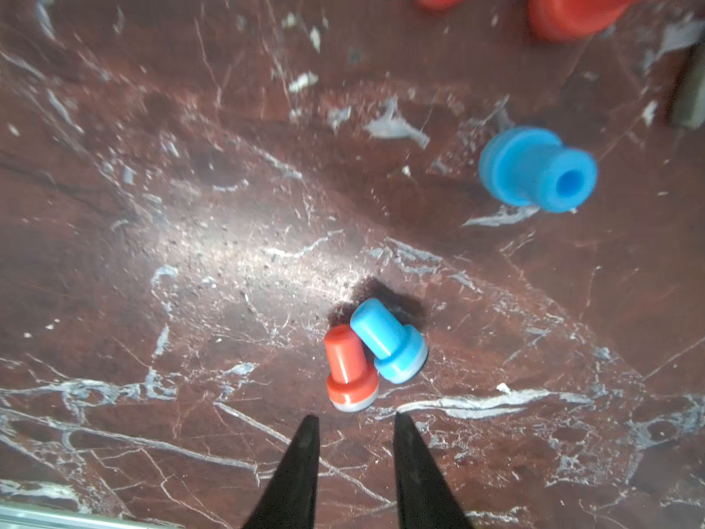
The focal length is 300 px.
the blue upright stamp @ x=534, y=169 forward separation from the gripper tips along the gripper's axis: 3.4 centimetres
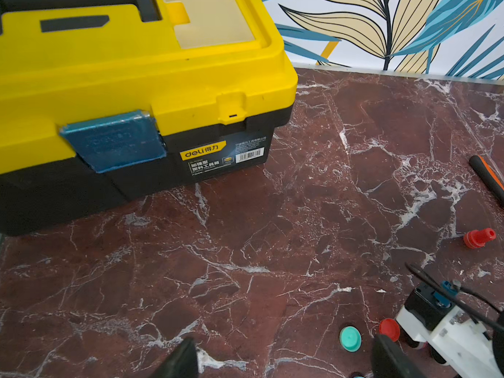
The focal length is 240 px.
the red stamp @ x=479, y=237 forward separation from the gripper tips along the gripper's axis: 25.9 centimetres
